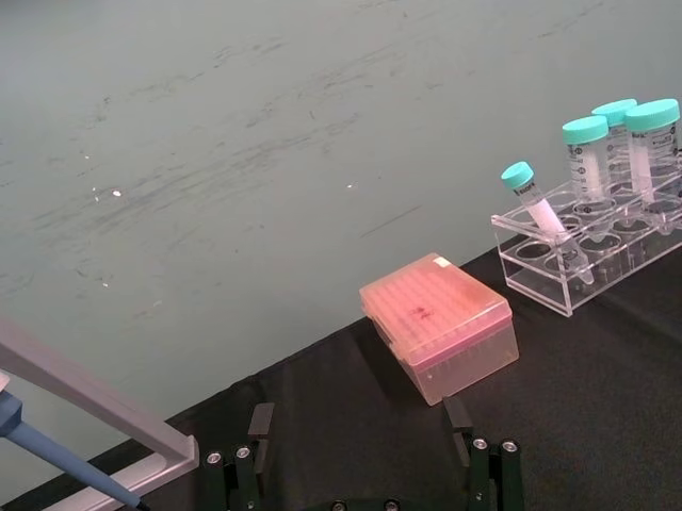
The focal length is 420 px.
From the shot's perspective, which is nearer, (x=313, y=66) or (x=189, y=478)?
(x=189, y=478)

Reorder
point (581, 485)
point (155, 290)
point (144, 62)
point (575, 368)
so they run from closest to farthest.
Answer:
point (581, 485)
point (575, 368)
point (144, 62)
point (155, 290)

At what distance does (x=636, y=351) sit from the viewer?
28.6cm

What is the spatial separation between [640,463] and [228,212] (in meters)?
0.567

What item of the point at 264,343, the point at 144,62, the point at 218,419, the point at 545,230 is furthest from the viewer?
the point at 264,343

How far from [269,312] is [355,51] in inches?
17.32

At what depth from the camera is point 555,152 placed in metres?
0.796

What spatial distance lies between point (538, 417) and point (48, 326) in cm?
66.5

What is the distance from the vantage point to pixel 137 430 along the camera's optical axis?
31.2cm

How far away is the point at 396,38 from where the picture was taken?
646 millimetres

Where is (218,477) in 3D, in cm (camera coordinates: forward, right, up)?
(13.1, -3.9, -7.2)

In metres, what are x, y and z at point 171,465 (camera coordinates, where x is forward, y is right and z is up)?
(0.335, -0.138, -0.175)

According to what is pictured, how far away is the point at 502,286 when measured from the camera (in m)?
0.404

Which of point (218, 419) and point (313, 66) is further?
point (313, 66)

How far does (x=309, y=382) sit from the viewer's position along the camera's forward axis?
0.383 metres

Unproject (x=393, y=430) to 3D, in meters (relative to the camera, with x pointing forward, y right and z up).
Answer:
(0.301, 0.037, -0.131)

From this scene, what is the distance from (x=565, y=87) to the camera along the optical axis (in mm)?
763

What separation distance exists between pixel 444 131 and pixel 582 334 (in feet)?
1.573

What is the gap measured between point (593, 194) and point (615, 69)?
59.6 cm

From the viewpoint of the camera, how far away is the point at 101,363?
659mm

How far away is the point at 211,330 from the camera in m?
0.695

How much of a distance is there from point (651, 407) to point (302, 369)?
0.896ft

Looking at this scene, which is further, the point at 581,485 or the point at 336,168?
the point at 336,168
